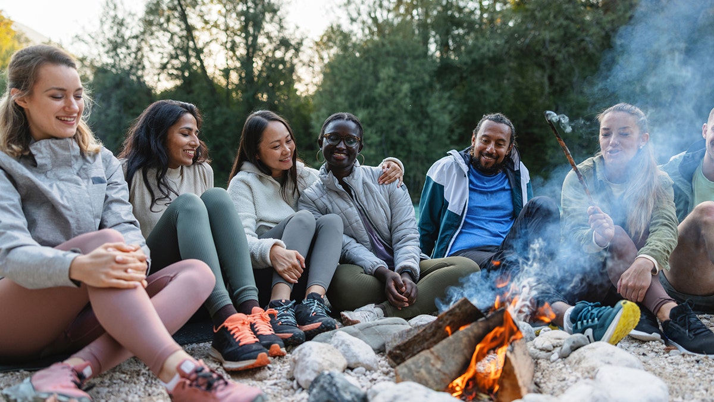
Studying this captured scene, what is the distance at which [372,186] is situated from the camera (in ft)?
10.7

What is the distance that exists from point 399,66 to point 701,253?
1200 cm

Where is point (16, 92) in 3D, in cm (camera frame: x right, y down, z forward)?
(-128, -41, 209)

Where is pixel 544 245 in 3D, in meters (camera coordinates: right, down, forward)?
(1.05, 0.25, 3.12)

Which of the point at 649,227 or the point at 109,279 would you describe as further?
the point at 649,227

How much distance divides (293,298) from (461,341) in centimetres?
139

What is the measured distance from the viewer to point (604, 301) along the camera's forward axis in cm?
305

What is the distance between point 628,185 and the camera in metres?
3.03

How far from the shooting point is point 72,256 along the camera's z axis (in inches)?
69.9

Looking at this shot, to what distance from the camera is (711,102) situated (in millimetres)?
8297

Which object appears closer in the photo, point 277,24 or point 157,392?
point 157,392

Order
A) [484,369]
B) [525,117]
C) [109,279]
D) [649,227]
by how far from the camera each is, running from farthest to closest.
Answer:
1. [525,117]
2. [649,227]
3. [484,369]
4. [109,279]

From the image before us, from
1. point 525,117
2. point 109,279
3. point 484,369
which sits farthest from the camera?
point 525,117

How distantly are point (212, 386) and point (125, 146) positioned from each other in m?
1.83

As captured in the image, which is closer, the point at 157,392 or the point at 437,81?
the point at 157,392

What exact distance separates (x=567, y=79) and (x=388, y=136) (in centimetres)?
469

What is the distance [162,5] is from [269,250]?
15.5 metres

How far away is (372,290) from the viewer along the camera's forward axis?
302cm

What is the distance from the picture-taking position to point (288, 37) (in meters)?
15.7

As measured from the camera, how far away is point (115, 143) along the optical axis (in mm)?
15258

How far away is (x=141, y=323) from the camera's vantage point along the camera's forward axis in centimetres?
175

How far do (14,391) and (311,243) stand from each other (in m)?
1.62

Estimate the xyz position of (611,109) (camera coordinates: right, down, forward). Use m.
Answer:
(1.40, -0.50, 3.07)
